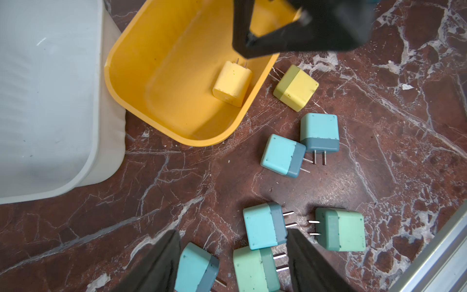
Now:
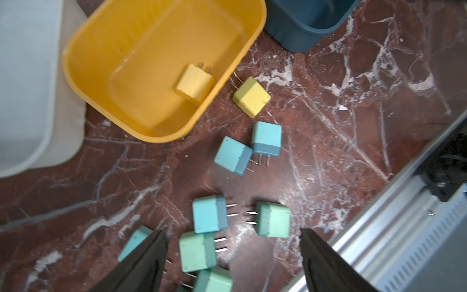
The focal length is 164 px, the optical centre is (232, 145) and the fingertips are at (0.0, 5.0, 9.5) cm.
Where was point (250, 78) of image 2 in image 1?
[293, 67]
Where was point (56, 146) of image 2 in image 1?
[100, 162]
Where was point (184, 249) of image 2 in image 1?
[240, 269]
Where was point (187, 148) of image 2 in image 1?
[229, 153]
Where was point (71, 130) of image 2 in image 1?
[114, 143]
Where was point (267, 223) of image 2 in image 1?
[337, 234]
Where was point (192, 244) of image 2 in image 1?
[248, 262]
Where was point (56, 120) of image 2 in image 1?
[101, 133]
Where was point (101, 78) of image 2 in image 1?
[138, 89]
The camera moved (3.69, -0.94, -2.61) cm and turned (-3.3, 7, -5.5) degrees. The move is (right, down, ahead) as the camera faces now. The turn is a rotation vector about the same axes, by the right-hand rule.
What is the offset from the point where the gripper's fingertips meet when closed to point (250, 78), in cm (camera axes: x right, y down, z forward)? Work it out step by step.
Match in image 1: (293, 67)
Lens distortion: small
Without the rotation = (293, 67) rotated by (3.3, -7, 5.5) degrees = (280, 64)
Disparity in x = 280 - 250 = 30 px
Pixels from centre = 280 - 232 = 48 px
Depth = (focal length × move right - pixels from centre × move ahead) / disparity = (164 × 3.69 - 48 × (-2.61)) / 30 = (605.16 - (-125.28)) / 30 = 730.44 / 30 = 24.3 cm
Right of the camera ≈ 2.7 cm
Down from the camera ≈ -9.2 cm
Offset = (right, down, depth) - fingertips = (2.7, -9.2, 24.3) - (0.0, 5.0, 9.5) = (2.7, -14.2, 14.8) cm
If I closed now, would that point be between the fingertips? no
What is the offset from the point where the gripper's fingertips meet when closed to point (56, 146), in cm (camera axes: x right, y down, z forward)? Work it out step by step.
Match in image 1: (100, 162)
Lens distortion: small
Without the rotation = (100, 162) rotated by (3.3, -7, 5.5) degrees = (63, 139)
Disparity in x = 63 - 56 = 7 px, too small to triangulate
Depth by eye ≈ 18.6 cm
Right of the camera ≈ -20.1 cm
Down from the camera ≈ 0.2 cm
Offset = (right, down, depth) - fingertips = (-20.1, 0.2, 18.6) - (0.0, 5.0, 9.5) = (-20.1, -4.8, 9.1) cm
If I closed now, would that point be between the fingertips? no
